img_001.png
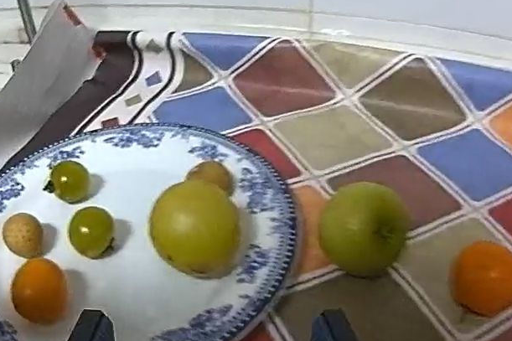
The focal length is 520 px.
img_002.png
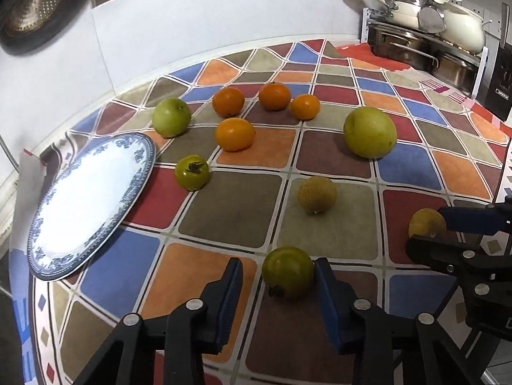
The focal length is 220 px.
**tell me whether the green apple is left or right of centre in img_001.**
right

